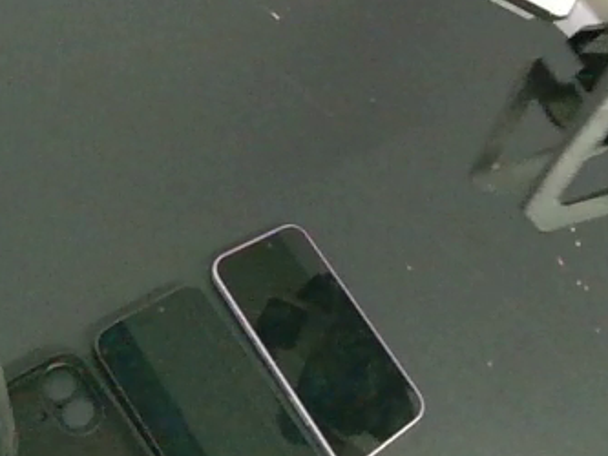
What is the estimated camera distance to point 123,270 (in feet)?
1.41

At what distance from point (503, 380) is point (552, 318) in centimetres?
7.3

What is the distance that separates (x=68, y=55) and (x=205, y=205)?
0.15 meters

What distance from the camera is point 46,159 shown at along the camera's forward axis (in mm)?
451

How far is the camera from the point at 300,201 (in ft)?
1.64

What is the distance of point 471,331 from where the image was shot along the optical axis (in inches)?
19.31

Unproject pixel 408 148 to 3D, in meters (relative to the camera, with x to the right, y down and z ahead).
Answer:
(0.082, -0.063, 0.563)

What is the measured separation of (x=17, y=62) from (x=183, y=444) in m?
0.27

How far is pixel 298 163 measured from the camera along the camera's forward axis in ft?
1.70

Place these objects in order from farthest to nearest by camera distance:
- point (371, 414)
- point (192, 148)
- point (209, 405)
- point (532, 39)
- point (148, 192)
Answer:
point (532, 39)
point (192, 148)
point (148, 192)
point (371, 414)
point (209, 405)

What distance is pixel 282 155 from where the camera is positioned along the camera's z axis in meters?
0.52

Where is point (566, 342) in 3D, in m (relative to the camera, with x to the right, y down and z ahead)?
(0.187, 0.081, 0.512)

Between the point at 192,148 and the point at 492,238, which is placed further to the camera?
the point at 492,238

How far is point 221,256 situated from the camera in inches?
17.78

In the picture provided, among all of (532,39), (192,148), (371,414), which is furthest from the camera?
(532,39)

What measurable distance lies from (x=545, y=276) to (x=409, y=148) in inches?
5.57

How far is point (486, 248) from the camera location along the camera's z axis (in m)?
0.53

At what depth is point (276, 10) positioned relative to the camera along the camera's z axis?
59.8cm

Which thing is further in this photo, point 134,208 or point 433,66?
point 433,66

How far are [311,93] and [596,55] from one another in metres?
0.28

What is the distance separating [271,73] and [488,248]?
8.40 inches

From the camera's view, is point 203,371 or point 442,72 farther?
point 442,72

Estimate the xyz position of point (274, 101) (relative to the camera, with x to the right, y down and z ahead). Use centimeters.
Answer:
(-2.2, -9.6, 54.1)
